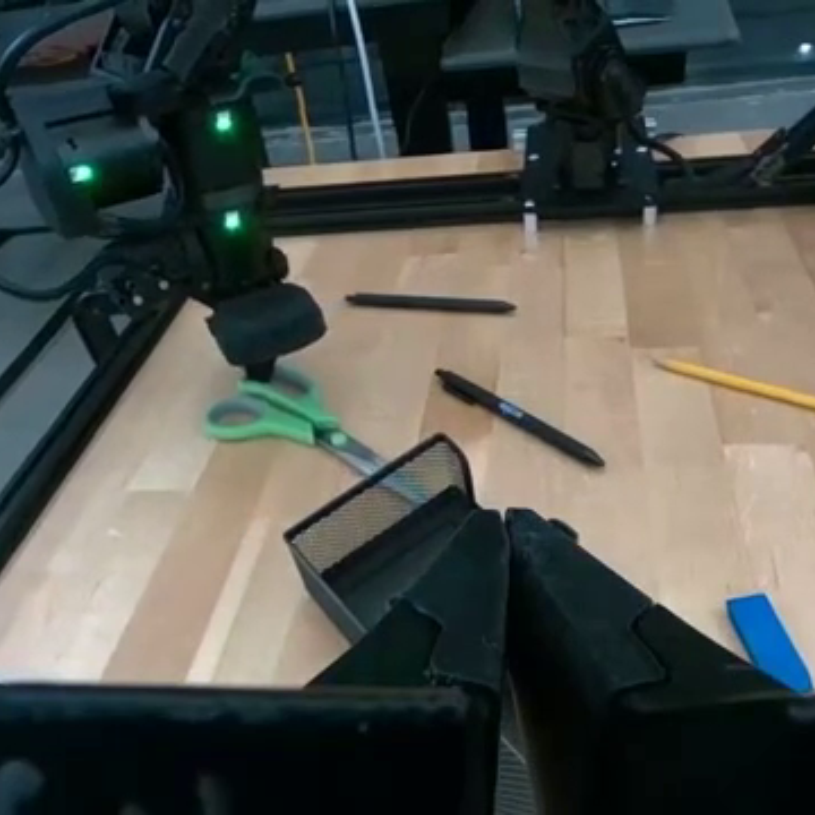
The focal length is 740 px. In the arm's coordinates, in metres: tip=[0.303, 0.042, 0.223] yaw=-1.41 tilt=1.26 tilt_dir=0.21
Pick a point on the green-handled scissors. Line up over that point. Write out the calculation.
Green-handled scissors: pixel (275, 408)
Going straight down, the gripper lands: below the picture
Error right in the picture ≈ -0.155 m
Error up in the picture ≈ 0.338 m
Picture right, in the arm's axes = (cos(yaw), sin(yaw)) = (cos(-1.41), sin(-1.41)) = (0.160, -0.987)
Picture up, in the arm's axes = (-sin(yaw), cos(yaw)) = (0.987, 0.160)
Move = error right · picture right + error up · picture up = -0.155 · (0.160, -0.987) + 0.338 · (0.987, 0.160) = (0.309, 0.207) m
Target = tip + move = (0.303, 0.042) + (0.309, 0.207) = (0.612, 0.249) m
Length of the move = √(0.309² + 0.207²) = 0.372 m
Lined up before moving (within 0.02 m)? 0.372 ≥ 0.02, so no
